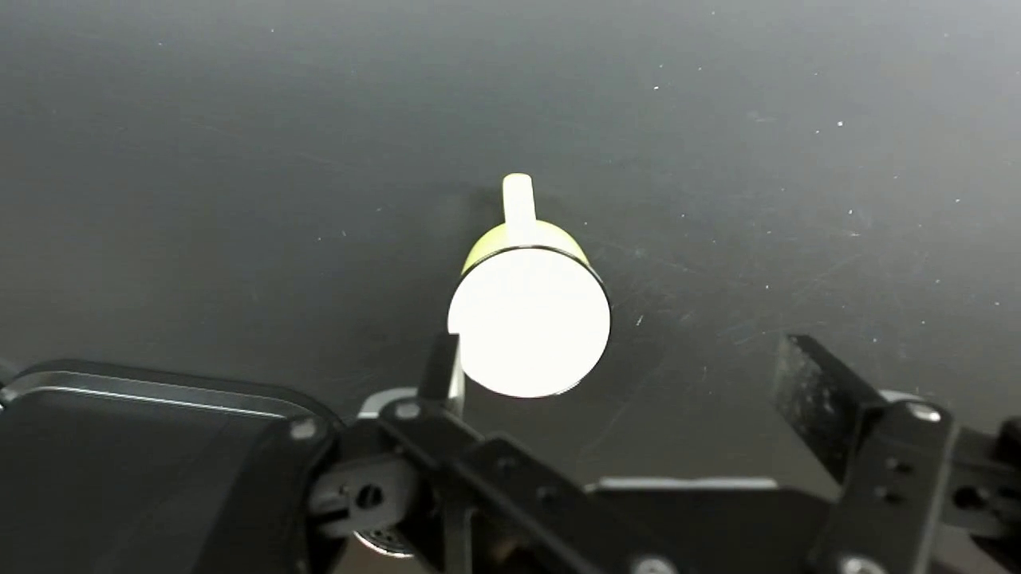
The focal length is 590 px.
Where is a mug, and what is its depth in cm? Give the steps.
Position in the image: (530, 304)
Opposite edges: (466, 262), (609, 330)
Size in pixels = sqrt((609 - 466)^2 + (330 - 262)^2) = 158 px
Real size: about 8.9 cm
Distance = focal length * real size / size in pixels = 590 * 8.9 / 158 = 33.2 cm
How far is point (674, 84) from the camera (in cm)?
36.7
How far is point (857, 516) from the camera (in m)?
0.078
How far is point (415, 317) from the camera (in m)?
0.423
